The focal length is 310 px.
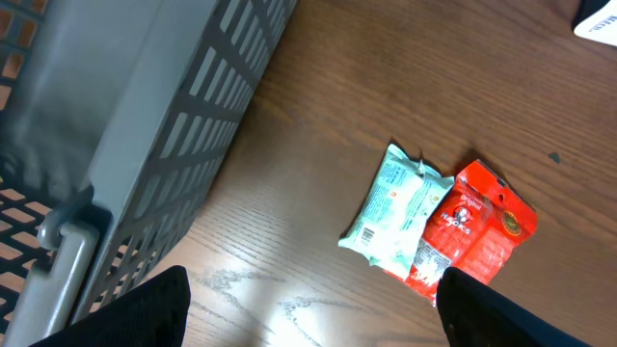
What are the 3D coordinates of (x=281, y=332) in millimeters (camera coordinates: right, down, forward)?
(-38, 199, 392)

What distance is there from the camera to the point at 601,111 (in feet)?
1.18

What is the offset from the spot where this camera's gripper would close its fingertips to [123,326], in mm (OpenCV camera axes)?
(-39, -1, -29)

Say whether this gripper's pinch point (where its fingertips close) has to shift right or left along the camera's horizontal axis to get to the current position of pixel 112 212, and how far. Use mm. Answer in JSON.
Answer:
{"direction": "left", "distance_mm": 66}

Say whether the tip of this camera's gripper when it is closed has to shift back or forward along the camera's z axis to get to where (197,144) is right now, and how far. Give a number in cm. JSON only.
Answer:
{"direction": "forward", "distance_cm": 11.0}

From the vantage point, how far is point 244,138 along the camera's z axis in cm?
37.3

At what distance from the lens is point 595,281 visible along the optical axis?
1.233 feet

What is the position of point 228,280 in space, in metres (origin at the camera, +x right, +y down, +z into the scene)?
(-0.103, 0.134, 0.388)

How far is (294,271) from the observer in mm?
385

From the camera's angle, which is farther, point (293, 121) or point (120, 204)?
point (293, 121)

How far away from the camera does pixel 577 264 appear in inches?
14.74

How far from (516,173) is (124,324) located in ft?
1.36

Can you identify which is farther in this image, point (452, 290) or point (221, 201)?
point (221, 201)

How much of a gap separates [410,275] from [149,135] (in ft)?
1.09

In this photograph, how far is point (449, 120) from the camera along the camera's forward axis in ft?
1.20

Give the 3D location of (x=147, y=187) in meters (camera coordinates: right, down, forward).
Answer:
(-0.082, 0.007, 0.156)

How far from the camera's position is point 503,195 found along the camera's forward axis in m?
0.35

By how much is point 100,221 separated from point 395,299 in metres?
0.36

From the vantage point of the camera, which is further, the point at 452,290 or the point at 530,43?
the point at 530,43

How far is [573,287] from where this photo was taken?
0.38 meters

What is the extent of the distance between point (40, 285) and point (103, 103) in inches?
12.29

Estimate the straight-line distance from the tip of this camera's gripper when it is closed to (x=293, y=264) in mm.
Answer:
300

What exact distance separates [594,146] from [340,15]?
333 millimetres

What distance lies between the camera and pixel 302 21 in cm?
36.0

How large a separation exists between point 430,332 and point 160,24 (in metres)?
0.43
